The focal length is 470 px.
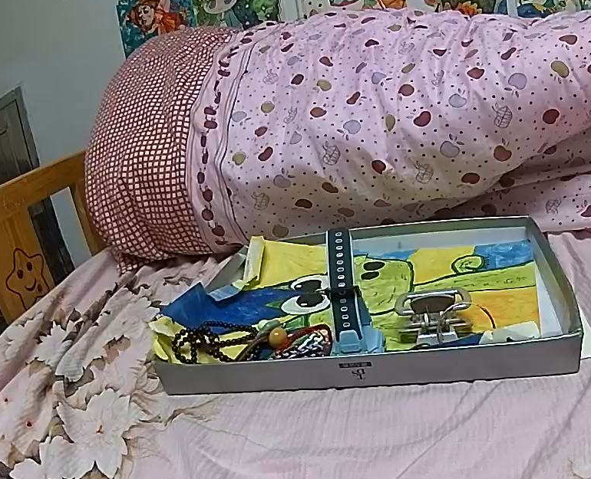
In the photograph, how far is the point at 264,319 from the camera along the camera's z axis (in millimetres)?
461

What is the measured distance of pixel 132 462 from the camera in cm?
30.8

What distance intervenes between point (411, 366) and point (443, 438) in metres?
0.063

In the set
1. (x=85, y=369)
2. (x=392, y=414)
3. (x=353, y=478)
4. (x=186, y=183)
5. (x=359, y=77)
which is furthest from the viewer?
(x=186, y=183)

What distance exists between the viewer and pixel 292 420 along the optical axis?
0.313 meters

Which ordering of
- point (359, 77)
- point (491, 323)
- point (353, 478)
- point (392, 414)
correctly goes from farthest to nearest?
1. point (359, 77)
2. point (491, 323)
3. point (392, 414)
4. point (353, 478)

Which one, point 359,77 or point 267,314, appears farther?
point 359,77

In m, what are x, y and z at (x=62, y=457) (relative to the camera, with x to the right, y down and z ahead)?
(-0.197, 0.159, 0.320)

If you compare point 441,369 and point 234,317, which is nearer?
point 441,369

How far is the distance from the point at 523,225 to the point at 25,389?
23.21 inches

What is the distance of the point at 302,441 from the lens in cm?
28.9

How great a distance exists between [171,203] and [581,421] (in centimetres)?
54.9

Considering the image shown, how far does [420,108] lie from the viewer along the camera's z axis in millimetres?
487

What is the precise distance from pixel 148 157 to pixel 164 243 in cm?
13.0

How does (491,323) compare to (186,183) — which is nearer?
(491,323)

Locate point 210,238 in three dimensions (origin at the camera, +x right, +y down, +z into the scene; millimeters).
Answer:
(-115, -4, 637)

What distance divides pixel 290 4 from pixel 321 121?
0.815 meters

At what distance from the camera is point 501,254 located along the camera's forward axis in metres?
0.468

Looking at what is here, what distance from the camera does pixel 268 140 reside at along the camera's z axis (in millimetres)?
569

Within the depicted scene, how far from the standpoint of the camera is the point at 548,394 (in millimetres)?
265

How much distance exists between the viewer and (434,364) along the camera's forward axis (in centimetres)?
30.4

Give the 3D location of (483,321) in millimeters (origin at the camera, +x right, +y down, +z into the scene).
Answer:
(157, 66, 368)

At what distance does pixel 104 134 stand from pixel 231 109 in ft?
0.809
